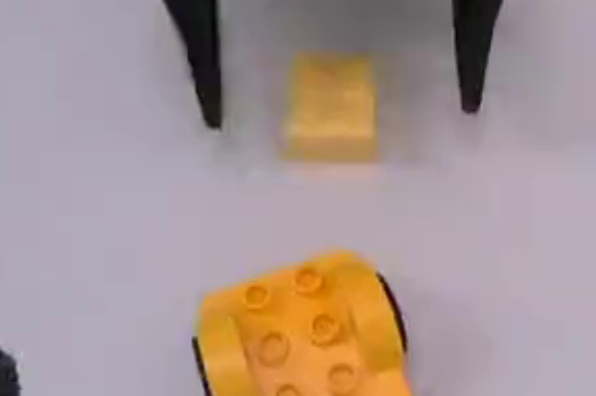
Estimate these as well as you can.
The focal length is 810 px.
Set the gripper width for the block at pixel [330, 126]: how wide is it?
The true width of the block at pixel [330, 126] is 3.1 cm.

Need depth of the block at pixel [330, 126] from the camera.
The distance from the camera to the block at pixel [330, 126] is 28.8 cm.

